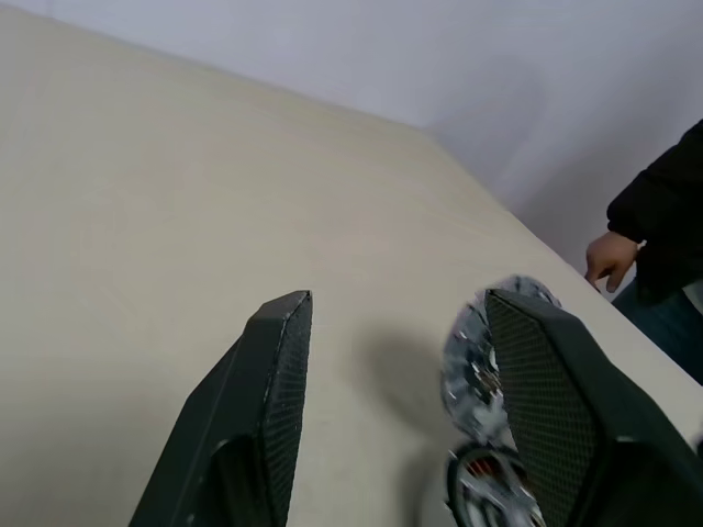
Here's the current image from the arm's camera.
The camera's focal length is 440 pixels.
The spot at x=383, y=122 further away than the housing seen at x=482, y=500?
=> Yes.
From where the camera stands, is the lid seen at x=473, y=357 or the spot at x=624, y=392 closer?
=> The spot at x=624, y=392.
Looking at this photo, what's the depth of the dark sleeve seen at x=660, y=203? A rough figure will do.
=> ~887 mm.
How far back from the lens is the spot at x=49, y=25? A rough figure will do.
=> ~482 mm.
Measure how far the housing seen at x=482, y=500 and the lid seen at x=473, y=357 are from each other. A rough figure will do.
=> ~63 mm.
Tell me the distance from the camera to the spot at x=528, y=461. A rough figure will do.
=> ~81 mm.
